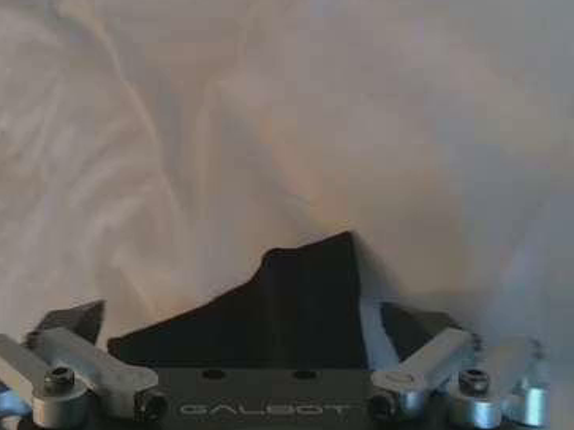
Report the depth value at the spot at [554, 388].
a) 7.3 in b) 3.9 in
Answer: a)
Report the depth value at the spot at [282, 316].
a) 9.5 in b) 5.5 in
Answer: a)
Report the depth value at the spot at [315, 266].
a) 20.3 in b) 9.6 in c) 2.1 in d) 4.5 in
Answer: b)
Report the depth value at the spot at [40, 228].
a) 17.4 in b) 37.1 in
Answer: a)
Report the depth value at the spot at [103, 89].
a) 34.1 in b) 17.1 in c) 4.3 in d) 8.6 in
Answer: b)
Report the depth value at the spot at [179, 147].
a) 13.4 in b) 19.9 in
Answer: a)
